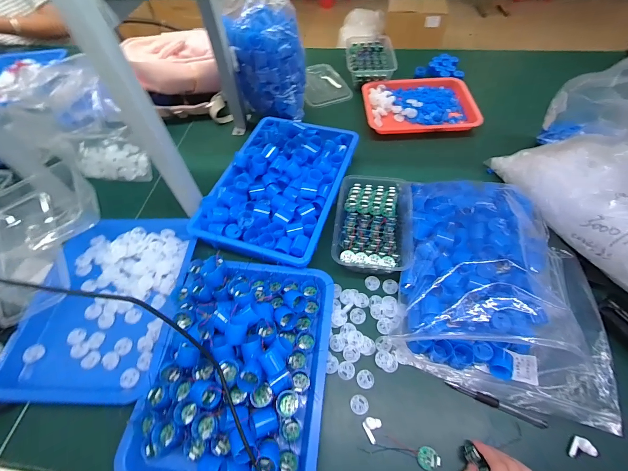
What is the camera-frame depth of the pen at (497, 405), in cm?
43.4
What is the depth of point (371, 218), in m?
0.561
